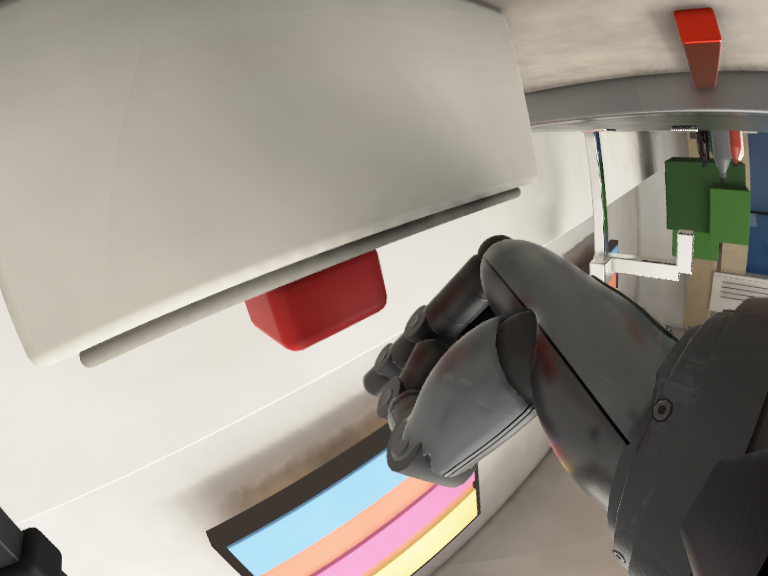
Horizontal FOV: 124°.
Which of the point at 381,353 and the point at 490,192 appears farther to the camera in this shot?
the point at 381,353

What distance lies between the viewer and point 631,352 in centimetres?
5.5

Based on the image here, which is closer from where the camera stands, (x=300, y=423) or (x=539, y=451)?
(x=300, y=423)

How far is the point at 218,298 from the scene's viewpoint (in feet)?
0.24

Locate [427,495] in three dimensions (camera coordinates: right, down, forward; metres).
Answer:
(0.150, 0.717, 1.083)

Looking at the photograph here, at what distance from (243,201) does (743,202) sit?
1.94 meters

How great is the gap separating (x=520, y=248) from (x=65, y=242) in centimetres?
12.1

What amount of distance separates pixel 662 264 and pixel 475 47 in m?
0.76

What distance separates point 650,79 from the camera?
22.9cm

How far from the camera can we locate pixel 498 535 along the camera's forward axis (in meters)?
1.67

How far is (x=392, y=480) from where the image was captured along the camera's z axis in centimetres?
95.9

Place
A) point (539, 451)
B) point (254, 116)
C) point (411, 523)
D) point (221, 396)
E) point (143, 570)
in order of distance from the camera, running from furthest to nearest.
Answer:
point (539, 451), point (411, 523), point (143, 570), point (221, 396), point (254, 116)

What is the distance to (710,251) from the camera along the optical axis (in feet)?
4.25

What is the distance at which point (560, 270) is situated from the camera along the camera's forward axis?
0.290 ft

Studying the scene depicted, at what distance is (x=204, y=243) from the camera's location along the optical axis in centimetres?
6.4

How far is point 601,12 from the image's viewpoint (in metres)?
0.11

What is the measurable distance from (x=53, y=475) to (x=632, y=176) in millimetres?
2027

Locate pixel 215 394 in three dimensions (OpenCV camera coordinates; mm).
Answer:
(-191, 121, 361)

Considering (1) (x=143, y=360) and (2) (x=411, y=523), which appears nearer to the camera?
(1) (x=143, y=360)

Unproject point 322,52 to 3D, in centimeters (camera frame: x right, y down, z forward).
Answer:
(-1.5, -5.7, 7.2)

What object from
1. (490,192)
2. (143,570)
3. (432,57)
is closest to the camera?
(432,57)

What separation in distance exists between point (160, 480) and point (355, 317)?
2.988 ft

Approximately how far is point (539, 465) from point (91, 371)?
2542 mm
